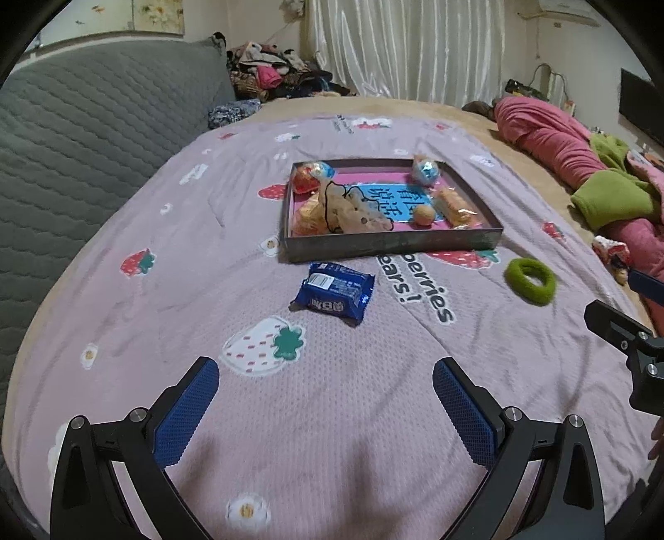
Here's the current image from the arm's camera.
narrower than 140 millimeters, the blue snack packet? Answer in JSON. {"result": true}
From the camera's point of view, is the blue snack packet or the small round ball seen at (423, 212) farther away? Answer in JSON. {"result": "small round ball"}
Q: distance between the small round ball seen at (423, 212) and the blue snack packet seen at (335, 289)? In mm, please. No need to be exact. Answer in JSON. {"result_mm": 178}
